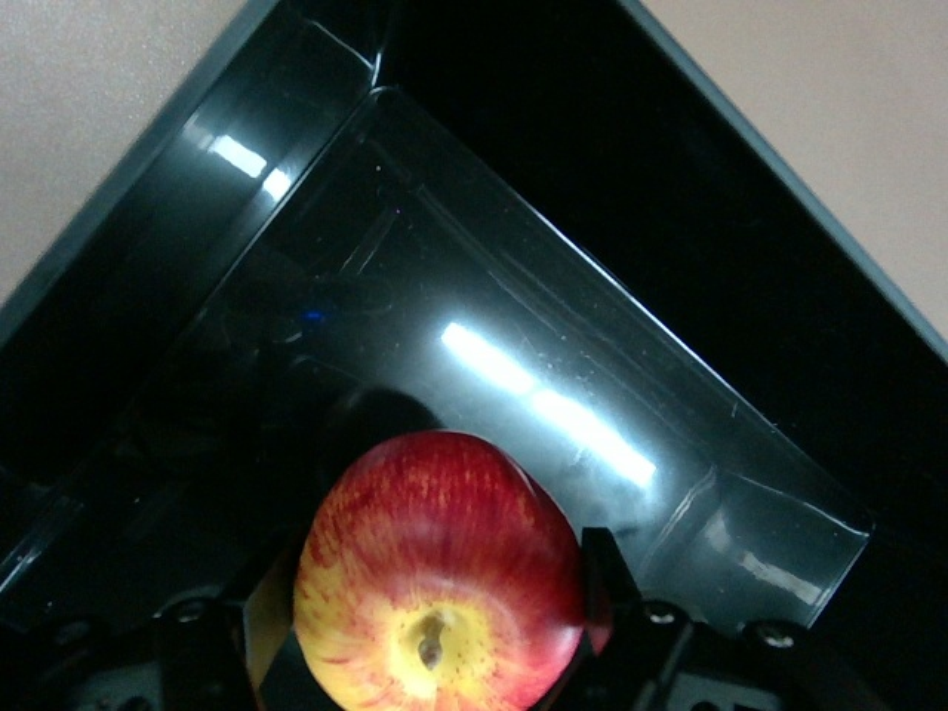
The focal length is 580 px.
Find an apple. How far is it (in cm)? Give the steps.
Position in the image: (439, 584)
Edges: (298, 571), (579, 571)
Size in pixels = 579 - 298 = 281 px
Real size ≈ 6.7 cm
Depth = focal length * real size / size in pixels = 580 * 6.7 / 281 = 13.8 cm
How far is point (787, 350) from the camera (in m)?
0.186
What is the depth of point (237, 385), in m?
0.192
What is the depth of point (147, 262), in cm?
12.7
